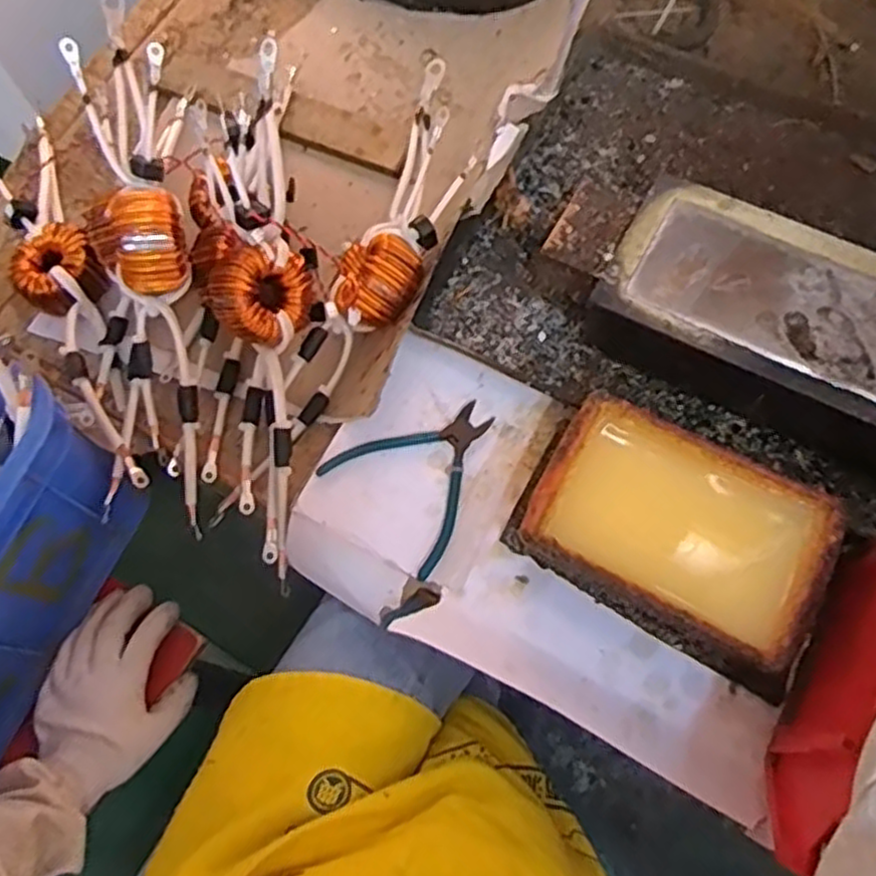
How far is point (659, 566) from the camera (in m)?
0.518
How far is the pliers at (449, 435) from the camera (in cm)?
61.2
